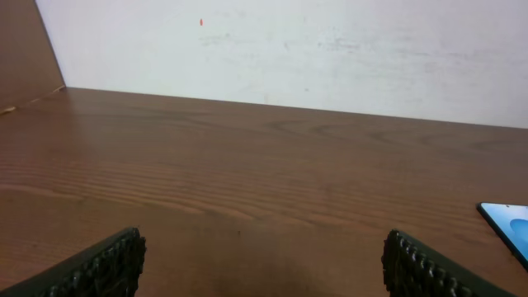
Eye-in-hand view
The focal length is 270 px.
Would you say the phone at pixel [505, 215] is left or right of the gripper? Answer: My answer: right.
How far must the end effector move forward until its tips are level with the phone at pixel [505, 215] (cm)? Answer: Something like 20 cm.
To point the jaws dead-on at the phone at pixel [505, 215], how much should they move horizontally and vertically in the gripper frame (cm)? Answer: Go 31 cm right and 15 cm down.
